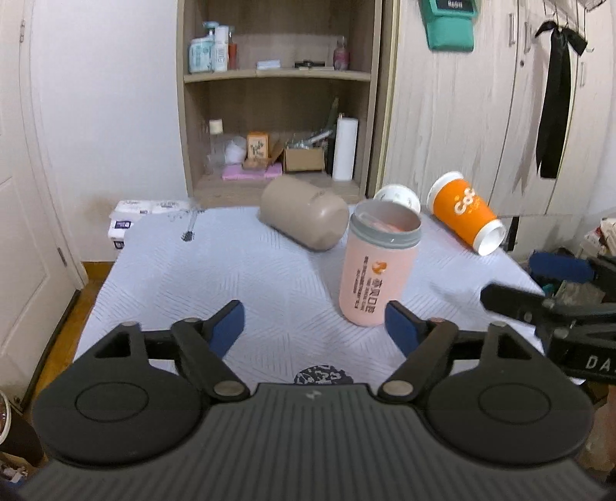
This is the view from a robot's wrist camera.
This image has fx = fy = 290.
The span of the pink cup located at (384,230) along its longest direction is 11.6 centimetres.
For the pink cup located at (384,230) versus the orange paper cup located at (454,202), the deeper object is the orange paper cup.
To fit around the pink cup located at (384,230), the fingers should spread 5.7 centimetres.
